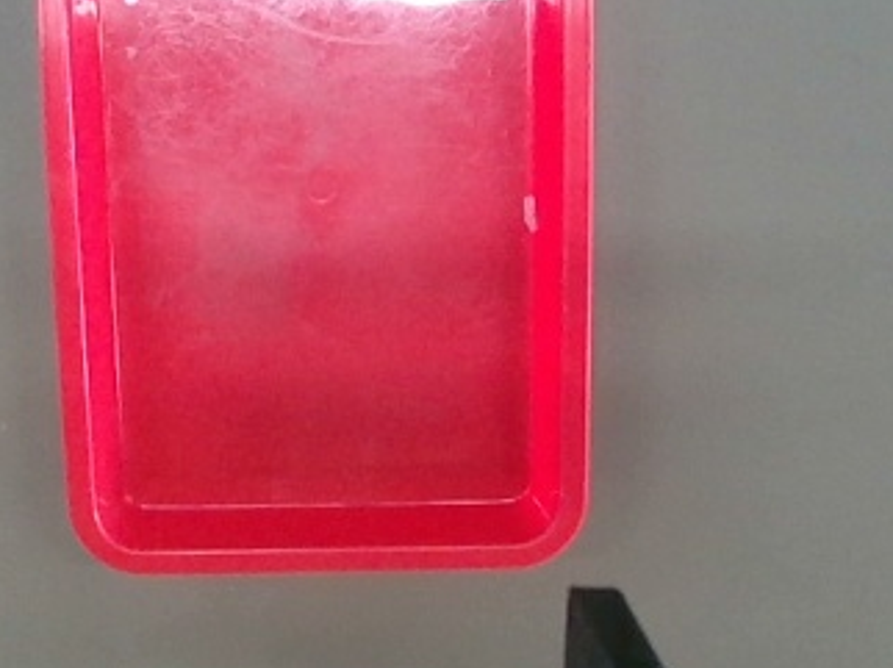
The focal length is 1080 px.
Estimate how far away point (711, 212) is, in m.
0.553
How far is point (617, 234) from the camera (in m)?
0.555
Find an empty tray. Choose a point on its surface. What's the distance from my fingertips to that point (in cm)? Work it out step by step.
Where the fingertips would meet: pixel (263, 611), depth: about 16.4 cm
Empty tray: pixel (314, 300), depth: about 56.3 cm
Forward = object depth - fingertip depth = 56.3 - 16.4 = 39.9 cm
Right of the fingertips: about 0.1 cm
Down from the fingertips: about -1.8 cm
Total distance = sqrt(forward^2 + right^2 + down^2) = sqrt(39.9^2 + 0.1^2 + (-1.8)^2) = 39.9 cm
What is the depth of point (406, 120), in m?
0.549
